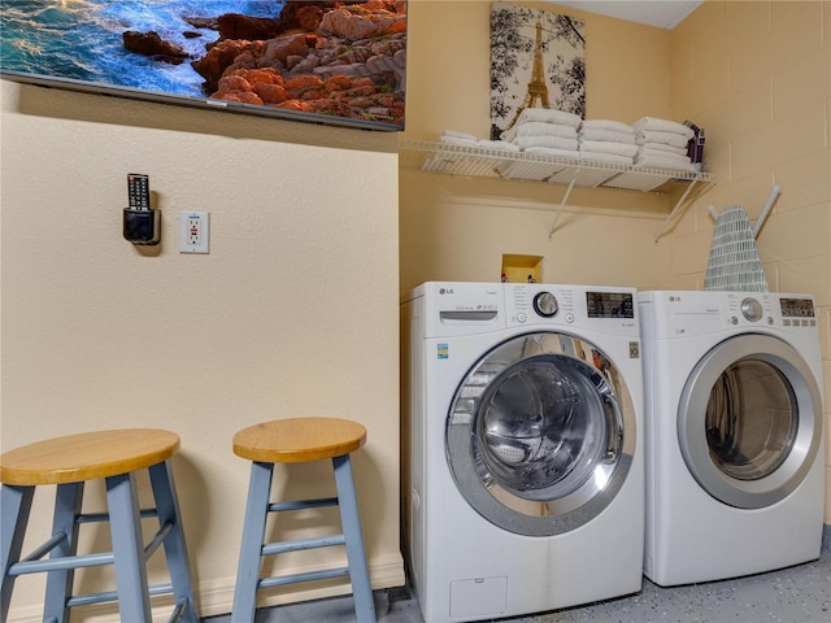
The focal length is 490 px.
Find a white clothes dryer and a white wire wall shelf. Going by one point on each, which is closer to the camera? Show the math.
White clothes dryer: at (730, 434), depth: about 174.5 cm
White wire wall shelf: at (549, 170), depth: about 222.1 cm
Compare the depths: 174.5 < 222.1
Closer to the camera: white clothes dryer
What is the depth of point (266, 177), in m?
1.547
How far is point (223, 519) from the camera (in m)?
1.499
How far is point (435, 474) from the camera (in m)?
1.435
